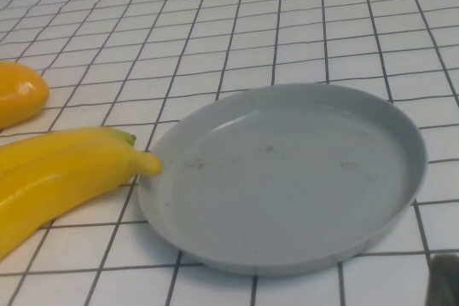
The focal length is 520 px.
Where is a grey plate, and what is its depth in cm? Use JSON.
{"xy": [281, 179], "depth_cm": 35.4}
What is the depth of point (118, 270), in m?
0.318
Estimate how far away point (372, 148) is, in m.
0.362
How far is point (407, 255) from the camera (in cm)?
29.4
